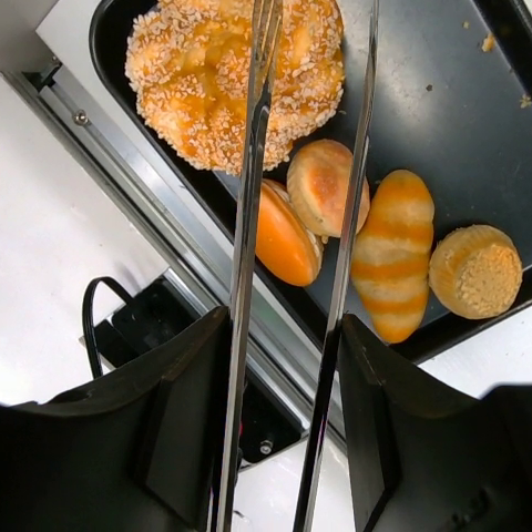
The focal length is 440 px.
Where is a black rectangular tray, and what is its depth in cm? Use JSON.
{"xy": [515, 166], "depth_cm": 30.1}
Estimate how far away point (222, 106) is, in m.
0.255
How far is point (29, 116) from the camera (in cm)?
33.0
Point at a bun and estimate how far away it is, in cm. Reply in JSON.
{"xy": [289, 249], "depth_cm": 29.9}
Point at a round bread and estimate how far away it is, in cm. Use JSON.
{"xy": [476, 265], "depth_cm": 28.9}
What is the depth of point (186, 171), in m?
0.316
